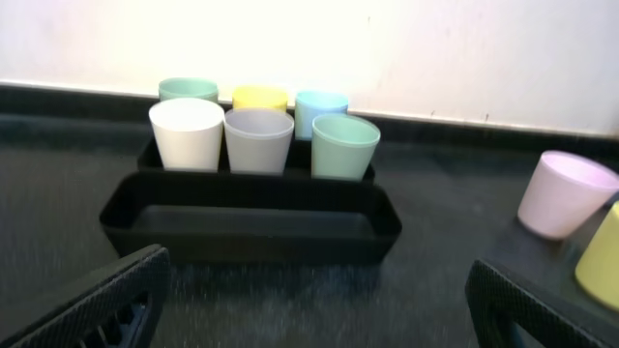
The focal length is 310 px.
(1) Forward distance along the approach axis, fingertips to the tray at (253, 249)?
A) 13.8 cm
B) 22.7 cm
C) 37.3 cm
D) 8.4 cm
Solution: A)
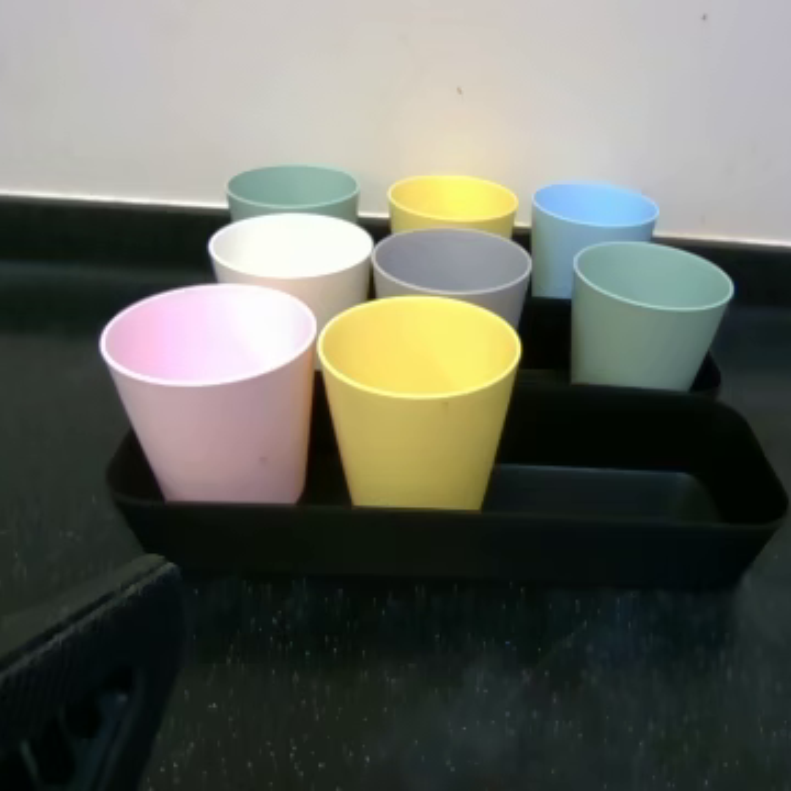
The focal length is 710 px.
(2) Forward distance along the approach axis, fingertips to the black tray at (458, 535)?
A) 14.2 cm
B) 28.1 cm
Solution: A)
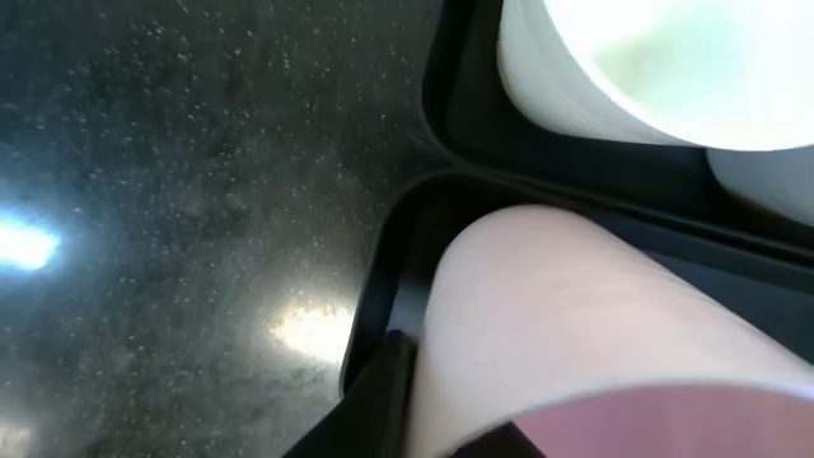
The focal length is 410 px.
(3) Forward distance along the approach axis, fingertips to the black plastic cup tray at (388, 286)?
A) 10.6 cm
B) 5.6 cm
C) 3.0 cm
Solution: B)
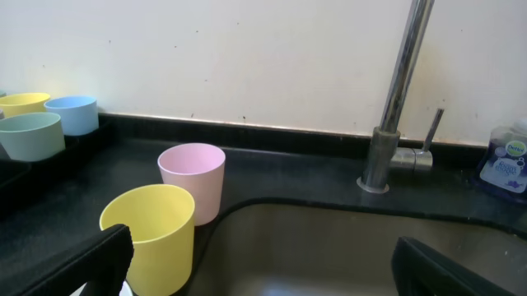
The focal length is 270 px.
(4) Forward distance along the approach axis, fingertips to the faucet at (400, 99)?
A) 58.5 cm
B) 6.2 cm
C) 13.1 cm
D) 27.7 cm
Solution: D)
